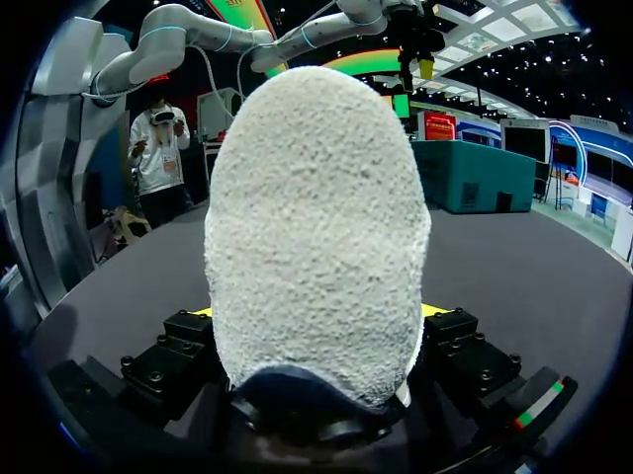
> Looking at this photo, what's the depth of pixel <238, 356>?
About 50 millimeters
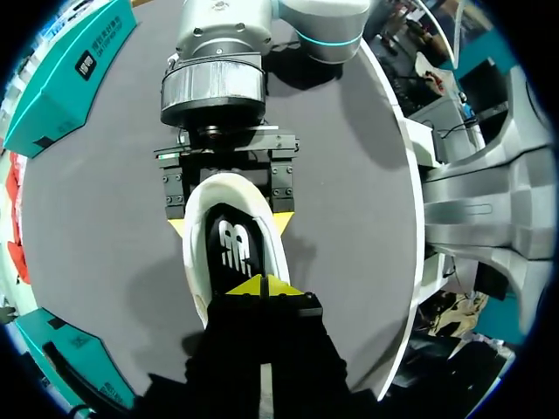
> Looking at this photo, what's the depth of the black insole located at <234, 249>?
About 178 millimeters
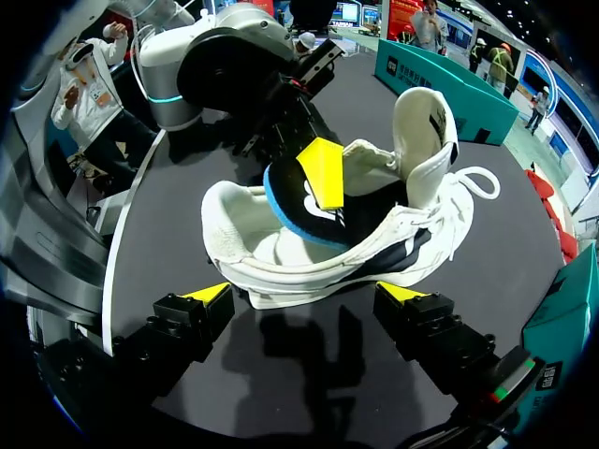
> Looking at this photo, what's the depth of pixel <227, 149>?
About 313 millimeters
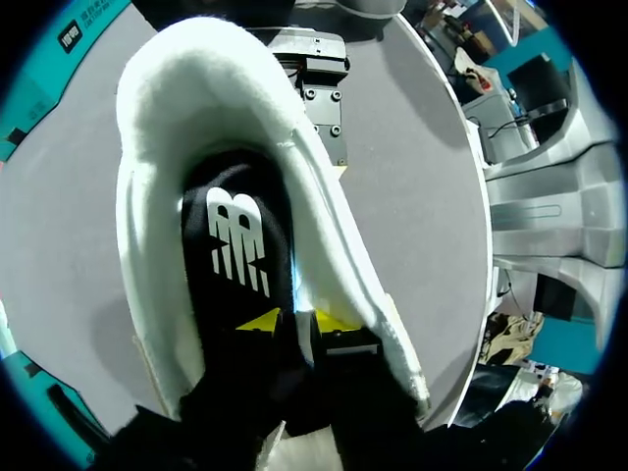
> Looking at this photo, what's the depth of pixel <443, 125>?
About 206 millimeters
